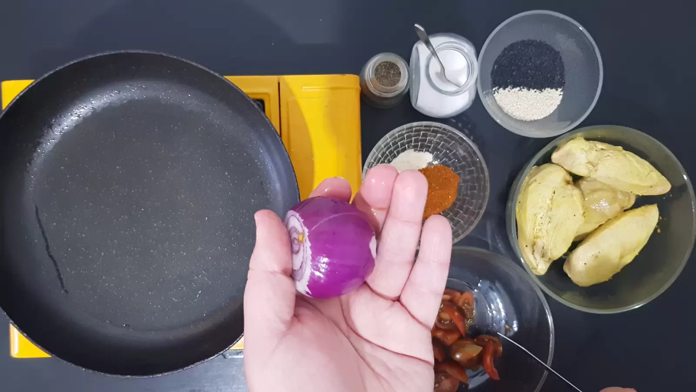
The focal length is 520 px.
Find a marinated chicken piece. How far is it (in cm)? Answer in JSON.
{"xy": [611, 167], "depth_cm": 49.3}
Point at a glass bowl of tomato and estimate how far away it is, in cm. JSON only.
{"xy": [481, 320], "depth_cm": 53.1}
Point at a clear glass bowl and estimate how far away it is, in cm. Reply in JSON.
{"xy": [572, 61], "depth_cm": 55.2}
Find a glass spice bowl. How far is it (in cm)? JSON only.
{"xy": [447, 156], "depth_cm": 54.2}
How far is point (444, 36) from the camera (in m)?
0.528
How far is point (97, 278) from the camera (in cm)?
44.5
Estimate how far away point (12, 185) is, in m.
0.444
